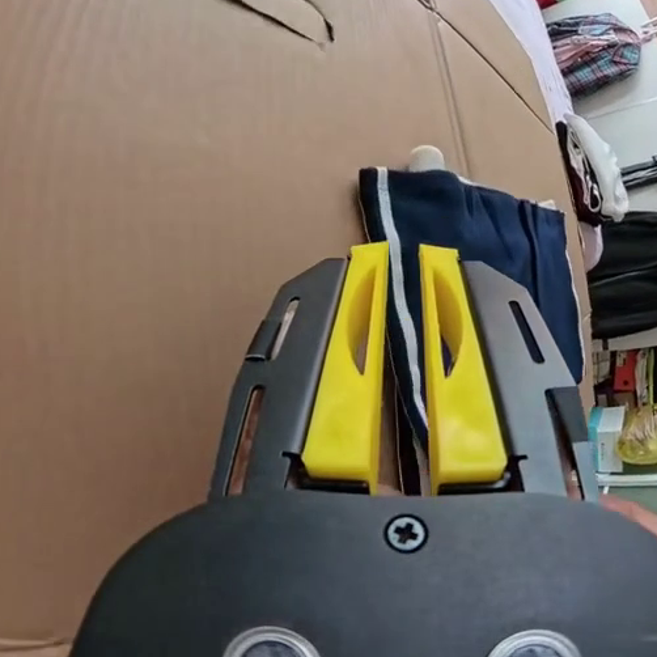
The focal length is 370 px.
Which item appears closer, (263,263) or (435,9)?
(263,263)

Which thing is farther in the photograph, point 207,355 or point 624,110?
point 624,110

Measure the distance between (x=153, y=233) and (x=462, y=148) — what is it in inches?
20.33

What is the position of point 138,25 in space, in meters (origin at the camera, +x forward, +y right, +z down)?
(0.200, -0.159, -0.213)

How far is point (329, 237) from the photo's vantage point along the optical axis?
13.07 inches

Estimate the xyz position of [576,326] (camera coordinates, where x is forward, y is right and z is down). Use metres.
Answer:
(0.879, 0.681, 0.022)

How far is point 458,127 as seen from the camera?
53.5cm

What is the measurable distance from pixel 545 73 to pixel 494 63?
117.7 centimetres

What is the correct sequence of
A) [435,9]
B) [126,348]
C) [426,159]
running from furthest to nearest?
1. [435,9]
2. [426,159]
3. [126,348]

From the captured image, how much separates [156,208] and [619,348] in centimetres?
360.4

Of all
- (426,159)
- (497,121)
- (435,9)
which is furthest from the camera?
(497,121)

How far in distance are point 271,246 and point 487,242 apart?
34.9 cm

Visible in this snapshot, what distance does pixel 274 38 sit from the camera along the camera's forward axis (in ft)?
0.937

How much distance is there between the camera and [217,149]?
0.257 m

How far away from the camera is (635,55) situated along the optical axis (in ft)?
6.115

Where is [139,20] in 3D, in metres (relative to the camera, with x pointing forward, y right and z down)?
(0.200, -0.160, -0.219)

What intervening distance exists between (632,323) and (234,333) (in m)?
3.244

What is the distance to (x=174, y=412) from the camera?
0.236 m

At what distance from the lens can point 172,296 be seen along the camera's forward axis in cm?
23.7

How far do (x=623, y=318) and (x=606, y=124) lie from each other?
1.810m

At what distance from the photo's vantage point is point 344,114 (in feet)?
1.146

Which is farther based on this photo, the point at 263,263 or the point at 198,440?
the point at 263,263

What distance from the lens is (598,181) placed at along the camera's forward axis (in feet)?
4.017
